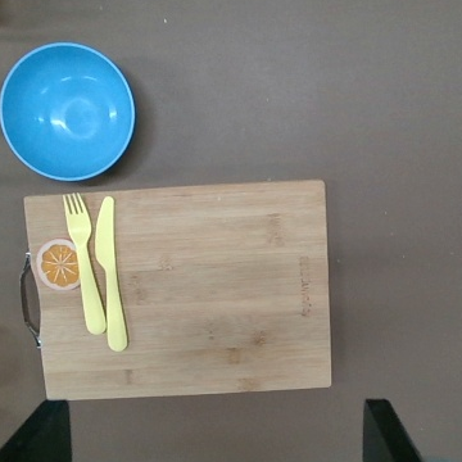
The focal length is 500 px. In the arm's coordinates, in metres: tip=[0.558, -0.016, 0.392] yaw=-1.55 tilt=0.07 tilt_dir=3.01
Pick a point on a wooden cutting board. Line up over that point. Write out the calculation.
Wooden cutting board: at (223, 262)
Where the gripper would land: (243, 224)
Error right in the image ≈ -0.023 m
Error up in the image ≈ -0.042 m
Image right, in the arm's axes = (cos(yaw), sin(yaw)) = (cos(-1.55), sin(-1.55)) = (0.021, -1.000)
Image up, in the arm's axes = (-sin(yaw), cos(yaw)) = (1.000, 0.021)
Move = error right × image right + error up × image up = -0.023 × (0.021, -1.000) + (-0.042) × (1.000, 0.021) = (-0.042, 0.022) m
Goal = tip + move = (0.558, -0.016) + (-0.042, 0.022) = (0.516, 0.006) m
Distance to move = √((-0.042)² + 0.022²) = 0.047 m
Lined up before the move (within 0.02 m)? 0.047 ≥ 0.02, so no
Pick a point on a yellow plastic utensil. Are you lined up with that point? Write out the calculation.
Yellow plastic utensil: at (78, 220)
Where the gripper would land: (243, 224)
Error right in the image ≈ -0.179 m
Error up in the image ≈ 0.010 m
Image right, in the arm's axes = (cos(yaw), sin(yaw)) = (cos(-1.55), sin(-1.55)) = (0.021, -1.000)
Image up, in the arm's axes = (-sin(yaw), cos(yaw)) = (1.000, 0.021)
Move = error right × image right + error up × image up = -0.179 × (0.021, -1.000) + 0.010 × (1.000, 0.021) = (0.006, 0.179) m
Goal = tip + move = (0.558, -0.016) + (0.006, 0.179) = (0.564, 0.163) m
Distance to move = √(0.006² + 0.179²) = 0.179 m
Lined up (within 0.02 m)? 0.179 ≥ 0.02, so no
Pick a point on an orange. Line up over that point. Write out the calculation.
Orange: at (58, 268)
Where the gripper would land: (243, 224)
Error right in the image ≈ -0.205 m
Error up in the image ≈ -0.045 m
Image right, in the arm's axes = (cos(yaw), sin(yaw)) = (cos(-1.55), sin(-1.55)) = (0.021, -1.000)
Image up, in the arm's axes = (-sin(yaw), cos(yaw)) = (1.000, 0.021)
Move = error right × image right + error up × image up = -0.205 × (0.021, -1.000) + (-0.045) × (1.000, 0.021) = (-0.049, 0.204) m
Goal = tip + move = (0.558, -0.016) + (-0.049, 0.204) = (0.509, 0.188) m
Distance to move = √((-0.049)² + 0.204²) = 0.210 m
Lined up before the move (within 0.02 m)? 0.210 ≥ 0.02, so no
